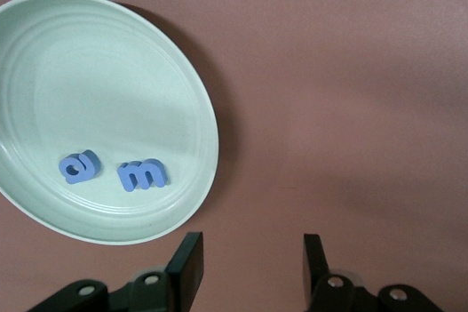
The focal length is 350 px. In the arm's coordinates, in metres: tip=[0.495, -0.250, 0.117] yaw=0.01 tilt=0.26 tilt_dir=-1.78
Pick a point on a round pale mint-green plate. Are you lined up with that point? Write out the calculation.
Round pale mint-green plate: pixel (39, 48)
Spot straight below the gripper: (269, 157)
Gap right in the image ~ -0.171 m
Gap up in the image ~ 0.091 m
Image right, in the arm's axes = (cos(yaw), sin(yaw)) = (cos(0.01), sin(0.01)) = (1.000, 0.010)
Image up, in the arm's axes = (-sin(yaw), cos(yaw)) = (-0.010, 1.000)
Move = gap right * image right + gap up * image up = -0.171 * (1.000, 0.010) + 0.091 * (-0.010, 1.000) = (-0.172, 0.089) m
Goal = tip + move = (0.495, -0.250) + (-0.172, 0.089) = (0.323, -0.161) m
Distance to move = sqrt((-0.172)**2 + 0.089**2) = 0.194 m
Lined up (within 0.02 m)? 0.194 >= 0.02, so no
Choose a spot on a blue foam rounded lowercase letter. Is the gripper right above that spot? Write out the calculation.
Blue foam rounded lowercase letter: pixel (79, 165)
Spot straight below the gripper: (269, 157)
Gap right in the image ~ -0.155 m
Gap up in the image ~ -0.002 m
Image right, in the arm's axes = (cos(yaw), sin(yaw)) = (cos(0.01), sin(0.01)) = (1.000, 0.010)
Image up, in the arm's axes = (-sin(yaw), cos(yaw)) = (-0.010, 1.000)
Move = gap right * image right + gap up * image up = -0.155 * (1.000, 0.010) + (-0.002) * (-0.010, 1.000) = (-0.155, -0.004) m
Goal = tip + move = (0.495, -0.250) + (-0.155, -0.004) = (0.340, -0.254) m
Distance to move = sqrt((-0.155)**2 + (-0.004)**2) = 0.155 m
Lined up (within 0.02 m)? 0.155 >= 0.02, so no
